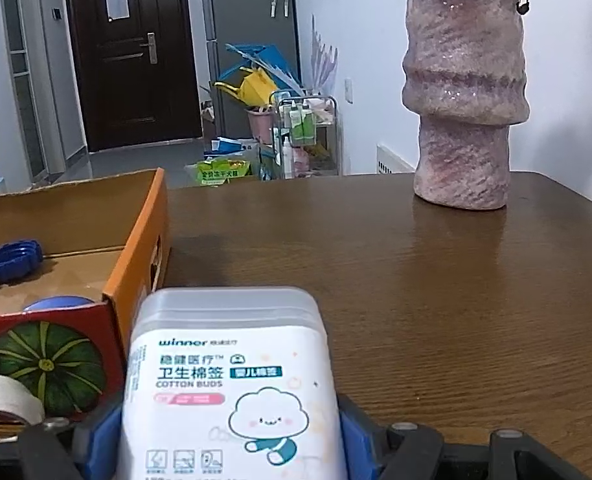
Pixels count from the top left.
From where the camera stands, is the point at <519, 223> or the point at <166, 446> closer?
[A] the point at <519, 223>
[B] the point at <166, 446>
[B]
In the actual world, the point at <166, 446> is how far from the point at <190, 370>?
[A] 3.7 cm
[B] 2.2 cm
[B]
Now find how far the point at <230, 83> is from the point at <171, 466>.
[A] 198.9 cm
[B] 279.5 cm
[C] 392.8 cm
[B]
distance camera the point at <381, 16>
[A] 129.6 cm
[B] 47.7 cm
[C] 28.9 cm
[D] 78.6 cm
[A]
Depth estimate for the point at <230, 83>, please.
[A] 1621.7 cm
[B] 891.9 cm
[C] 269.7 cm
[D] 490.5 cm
[C]
